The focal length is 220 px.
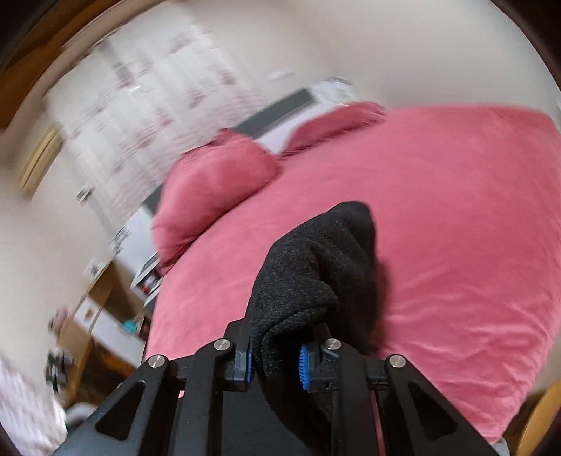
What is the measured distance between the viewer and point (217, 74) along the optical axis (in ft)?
4.808

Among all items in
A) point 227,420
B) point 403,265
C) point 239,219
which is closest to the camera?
point 227,420

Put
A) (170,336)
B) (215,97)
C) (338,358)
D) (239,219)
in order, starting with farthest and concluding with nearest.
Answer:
1. (215,97)
2. (239,219)
3. (170,336)
4. (338,358)

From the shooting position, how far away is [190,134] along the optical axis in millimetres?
1612

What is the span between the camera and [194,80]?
1.414 m

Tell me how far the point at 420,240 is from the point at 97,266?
2510mm

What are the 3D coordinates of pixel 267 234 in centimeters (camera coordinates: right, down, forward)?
(-3.5, -2.9, 70.0)

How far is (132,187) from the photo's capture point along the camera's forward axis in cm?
156.3

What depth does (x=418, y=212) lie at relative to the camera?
1.287ft

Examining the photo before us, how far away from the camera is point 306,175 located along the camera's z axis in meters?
0.915

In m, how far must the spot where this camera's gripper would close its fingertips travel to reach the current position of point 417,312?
0.257

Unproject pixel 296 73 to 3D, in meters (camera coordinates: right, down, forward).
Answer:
(0.198, -1.809, 1.770)

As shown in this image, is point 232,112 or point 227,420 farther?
point 232,112

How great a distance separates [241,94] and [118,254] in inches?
74.98

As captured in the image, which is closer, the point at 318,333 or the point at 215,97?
the point at 318,333

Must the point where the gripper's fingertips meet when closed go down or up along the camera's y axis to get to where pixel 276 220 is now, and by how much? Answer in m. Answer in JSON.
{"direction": "up", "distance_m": 0.114}

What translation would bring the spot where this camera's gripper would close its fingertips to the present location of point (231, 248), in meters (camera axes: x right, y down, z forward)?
(-0.174, -0.017, 0.654)

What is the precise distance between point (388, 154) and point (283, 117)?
1.476m

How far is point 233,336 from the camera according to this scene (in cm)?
8.9

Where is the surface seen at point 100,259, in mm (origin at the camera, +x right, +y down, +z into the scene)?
(-1803, 171, 1631)

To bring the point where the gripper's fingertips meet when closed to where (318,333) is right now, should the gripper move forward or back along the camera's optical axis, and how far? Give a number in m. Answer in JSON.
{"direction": "back", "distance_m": 0.041}

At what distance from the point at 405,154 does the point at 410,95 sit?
150.4cm

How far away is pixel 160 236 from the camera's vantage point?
3.514 feet

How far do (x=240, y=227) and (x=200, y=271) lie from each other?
248 millimetres

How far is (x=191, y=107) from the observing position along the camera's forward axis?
4.976ft

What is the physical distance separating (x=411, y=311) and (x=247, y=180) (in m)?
1.024

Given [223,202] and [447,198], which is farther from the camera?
[223,202]
